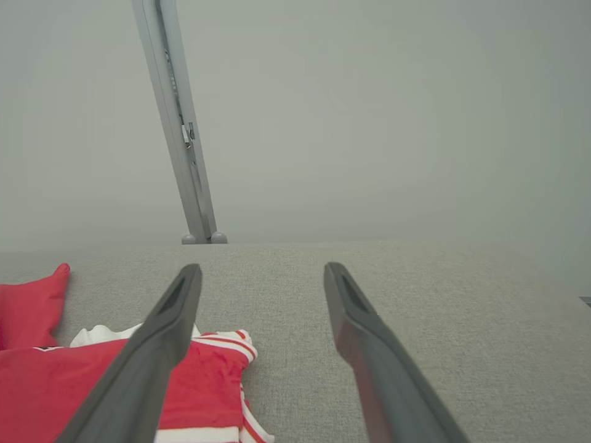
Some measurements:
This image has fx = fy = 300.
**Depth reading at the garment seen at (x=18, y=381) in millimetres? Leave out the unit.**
174

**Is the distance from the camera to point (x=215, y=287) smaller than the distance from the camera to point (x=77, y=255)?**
yep

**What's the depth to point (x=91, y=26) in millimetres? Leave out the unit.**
515

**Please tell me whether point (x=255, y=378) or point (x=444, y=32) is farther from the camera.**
point (x=444, y=32)

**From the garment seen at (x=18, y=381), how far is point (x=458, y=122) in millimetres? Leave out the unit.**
695

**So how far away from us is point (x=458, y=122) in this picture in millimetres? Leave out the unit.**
595

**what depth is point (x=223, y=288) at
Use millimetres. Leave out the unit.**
337

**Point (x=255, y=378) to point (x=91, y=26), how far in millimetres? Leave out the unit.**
660

